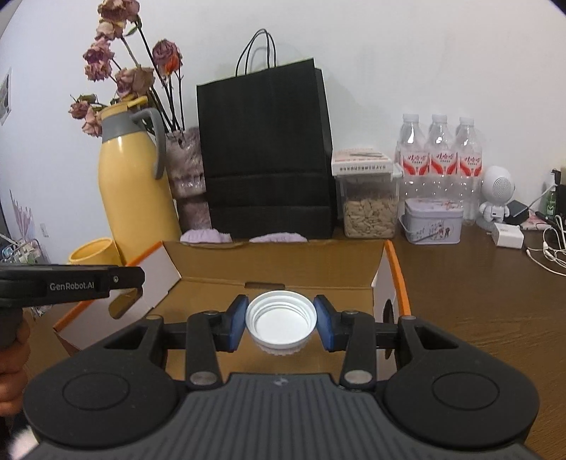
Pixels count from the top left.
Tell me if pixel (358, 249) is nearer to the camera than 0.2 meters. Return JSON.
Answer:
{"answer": false}
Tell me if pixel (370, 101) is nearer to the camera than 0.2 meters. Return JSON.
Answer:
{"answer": false}
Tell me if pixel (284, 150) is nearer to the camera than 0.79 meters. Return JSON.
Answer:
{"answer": true}
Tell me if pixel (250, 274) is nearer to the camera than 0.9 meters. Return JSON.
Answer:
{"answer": true}
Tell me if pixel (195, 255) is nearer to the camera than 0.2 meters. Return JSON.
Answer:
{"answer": false}
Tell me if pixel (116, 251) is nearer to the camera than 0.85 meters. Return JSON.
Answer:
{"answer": true}
